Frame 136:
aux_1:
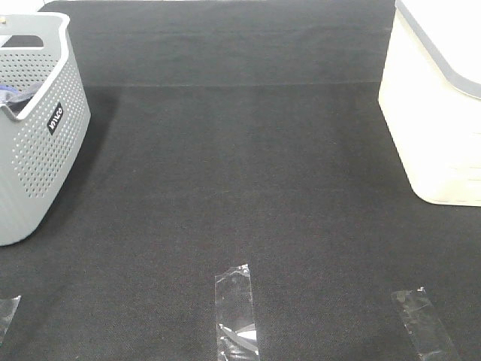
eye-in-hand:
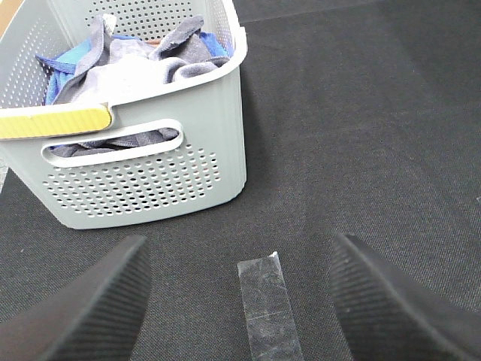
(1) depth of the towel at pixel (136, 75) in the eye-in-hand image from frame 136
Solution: approximately 42.4cm
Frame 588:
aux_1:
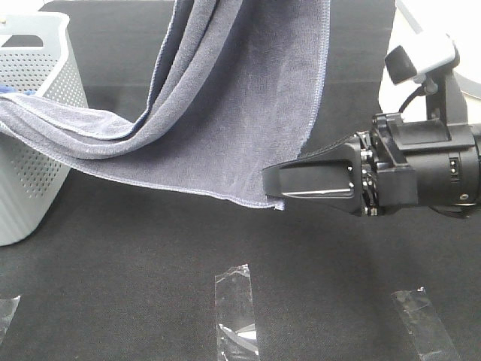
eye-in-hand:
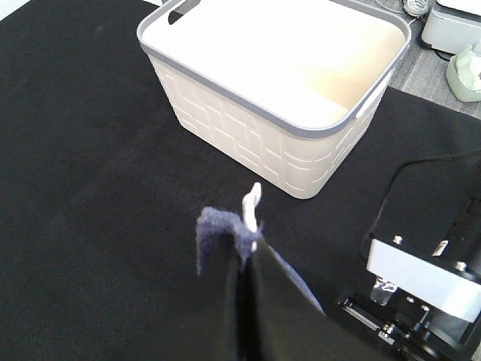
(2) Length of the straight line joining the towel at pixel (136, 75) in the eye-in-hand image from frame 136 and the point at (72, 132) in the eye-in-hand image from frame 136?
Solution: approximately 15.4cm
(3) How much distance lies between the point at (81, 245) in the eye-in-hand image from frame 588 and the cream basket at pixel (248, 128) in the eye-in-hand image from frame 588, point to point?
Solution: approximately 33.1cm
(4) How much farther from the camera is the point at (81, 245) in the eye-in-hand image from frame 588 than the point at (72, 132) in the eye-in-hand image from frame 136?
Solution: 31.1cm
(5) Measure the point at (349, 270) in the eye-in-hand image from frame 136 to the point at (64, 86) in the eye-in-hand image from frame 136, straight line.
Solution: approximately 44.0cm
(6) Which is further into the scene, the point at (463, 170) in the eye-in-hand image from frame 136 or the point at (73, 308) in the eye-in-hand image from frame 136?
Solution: the point at (463, 170) in the eye-in-hand image from frame 136
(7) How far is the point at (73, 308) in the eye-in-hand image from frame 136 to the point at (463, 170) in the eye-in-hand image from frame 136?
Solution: approximately 46.9cm
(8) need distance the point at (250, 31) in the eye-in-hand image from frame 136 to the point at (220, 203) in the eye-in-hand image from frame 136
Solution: approximately 39.0cm
